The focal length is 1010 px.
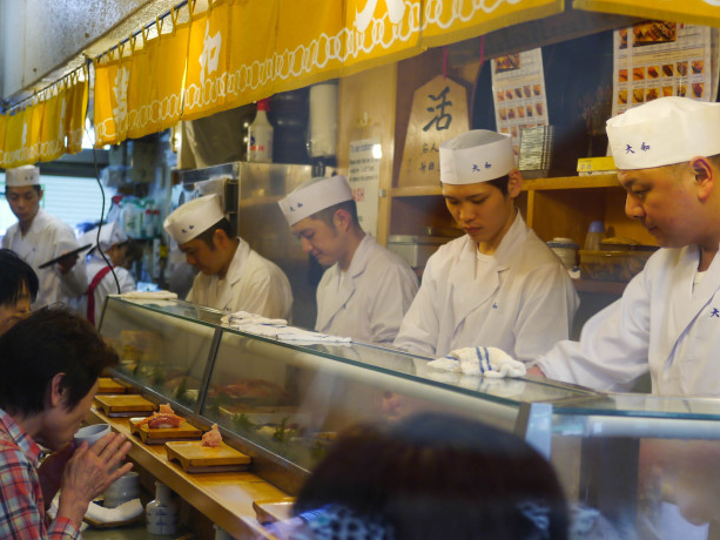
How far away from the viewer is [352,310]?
15.4ft

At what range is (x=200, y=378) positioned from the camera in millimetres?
3576

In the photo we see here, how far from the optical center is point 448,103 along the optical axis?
4.70m

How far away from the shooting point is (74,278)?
7.40 m

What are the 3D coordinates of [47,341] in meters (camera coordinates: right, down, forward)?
(-0.71, 0.16, 2.31)

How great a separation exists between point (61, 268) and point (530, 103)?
4.41 metres

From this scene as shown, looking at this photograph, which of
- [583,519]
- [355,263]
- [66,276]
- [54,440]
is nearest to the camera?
[583,519]

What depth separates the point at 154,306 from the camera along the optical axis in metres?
4.38

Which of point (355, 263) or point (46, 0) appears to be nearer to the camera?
point (355, 263)

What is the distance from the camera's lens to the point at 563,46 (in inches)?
161

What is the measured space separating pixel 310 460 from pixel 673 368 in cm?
106

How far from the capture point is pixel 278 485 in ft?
8.94

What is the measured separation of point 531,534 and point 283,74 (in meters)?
2.71

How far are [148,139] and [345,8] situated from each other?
5.42 meters

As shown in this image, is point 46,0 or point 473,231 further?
point 46,0

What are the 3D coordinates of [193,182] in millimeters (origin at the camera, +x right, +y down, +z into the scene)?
(-1036, -540, 6347)

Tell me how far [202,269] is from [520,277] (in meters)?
2.20

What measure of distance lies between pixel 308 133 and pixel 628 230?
233cm

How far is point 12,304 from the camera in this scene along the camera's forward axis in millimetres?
3008

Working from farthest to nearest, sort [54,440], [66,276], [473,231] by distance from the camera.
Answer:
[66,276] → [473,231] → [54,440]

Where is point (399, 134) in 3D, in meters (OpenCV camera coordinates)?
(0.19, -0.66, 4.99)

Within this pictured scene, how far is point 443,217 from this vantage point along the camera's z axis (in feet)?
16.5

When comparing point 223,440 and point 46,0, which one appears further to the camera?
point 46,0
